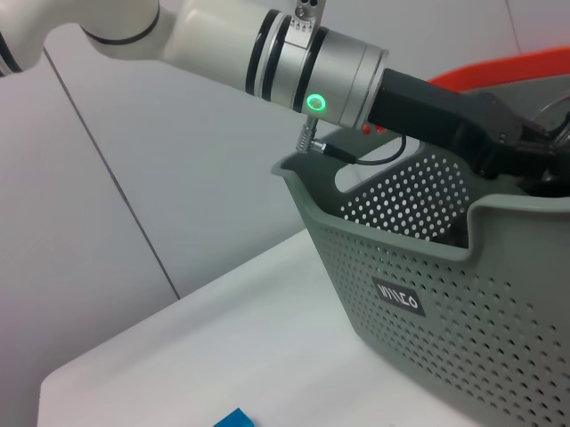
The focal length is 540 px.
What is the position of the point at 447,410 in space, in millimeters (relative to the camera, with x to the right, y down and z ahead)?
(119, 147, 411)

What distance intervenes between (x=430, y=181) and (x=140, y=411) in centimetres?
40.1

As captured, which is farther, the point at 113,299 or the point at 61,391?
the point at 113,299

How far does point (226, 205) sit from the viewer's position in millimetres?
878

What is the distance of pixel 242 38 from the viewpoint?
39.4 centimetres

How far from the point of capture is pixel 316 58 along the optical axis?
395 millimetres

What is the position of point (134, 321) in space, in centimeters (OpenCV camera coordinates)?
(-25.0, 16.9, 86.9)

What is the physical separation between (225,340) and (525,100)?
419 millimetres

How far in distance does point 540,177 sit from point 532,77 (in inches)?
5.32

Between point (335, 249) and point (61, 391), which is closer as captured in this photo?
point (335, 249)

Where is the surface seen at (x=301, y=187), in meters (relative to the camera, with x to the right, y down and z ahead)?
(0.009, -0.024, 0.451)

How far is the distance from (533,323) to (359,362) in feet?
0.812

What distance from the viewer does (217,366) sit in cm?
60.4

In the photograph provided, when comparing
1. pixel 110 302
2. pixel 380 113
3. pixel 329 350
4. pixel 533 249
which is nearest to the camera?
pixel 533 249

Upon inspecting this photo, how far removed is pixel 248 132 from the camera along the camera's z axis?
86.4cm

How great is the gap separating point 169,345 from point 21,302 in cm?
27.5

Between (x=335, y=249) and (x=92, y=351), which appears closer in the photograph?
(x=335, y=249)

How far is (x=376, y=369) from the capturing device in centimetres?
48.7

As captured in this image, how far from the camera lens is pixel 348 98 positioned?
401 mm

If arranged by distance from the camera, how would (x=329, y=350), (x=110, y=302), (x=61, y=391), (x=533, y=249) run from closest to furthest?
1. (x=533, y=249)
2. (x=329, y=350)
3. (x=61, y=391)
4. (x=110, y=302)

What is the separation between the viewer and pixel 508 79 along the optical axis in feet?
1.729

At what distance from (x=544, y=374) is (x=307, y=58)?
256 millimetres

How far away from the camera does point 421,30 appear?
0.874m
